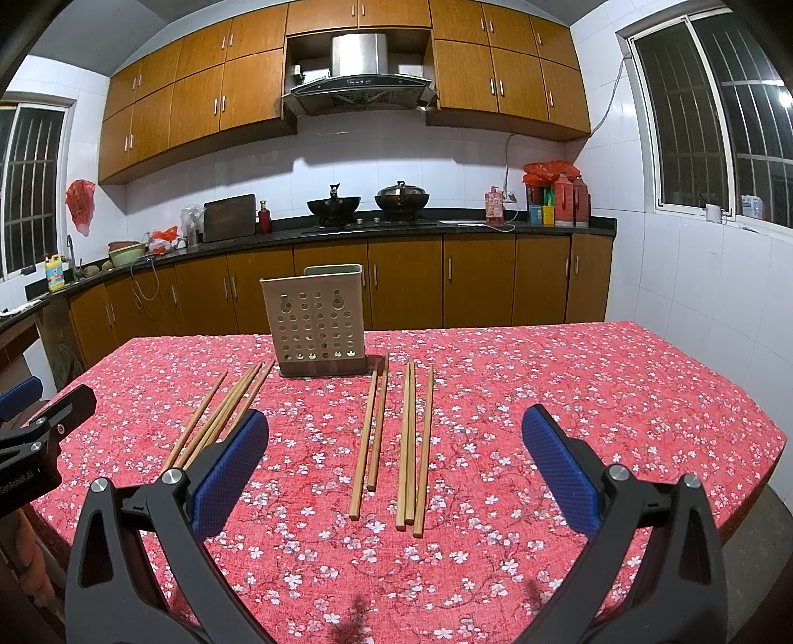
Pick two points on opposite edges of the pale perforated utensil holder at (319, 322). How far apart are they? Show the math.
True span ≈ 12.8 cm
Opposite edges: (268, 325), (363, 318)
Span in pixels = √((363 − 268)² + (325 − 318)²) = 95 px
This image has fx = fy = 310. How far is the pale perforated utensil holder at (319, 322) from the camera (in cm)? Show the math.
Depth = focal length × true span / span in pixels = 310 × 12.8 / 95 = 41.8 cm
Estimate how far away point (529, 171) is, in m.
1.853
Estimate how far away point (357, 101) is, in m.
1.521
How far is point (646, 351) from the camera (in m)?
0.426
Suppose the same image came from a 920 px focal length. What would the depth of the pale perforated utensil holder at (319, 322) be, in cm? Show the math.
Depth = focal length × true span / span in pixels = 920 × 12.8 / 95 = 124.0 cm
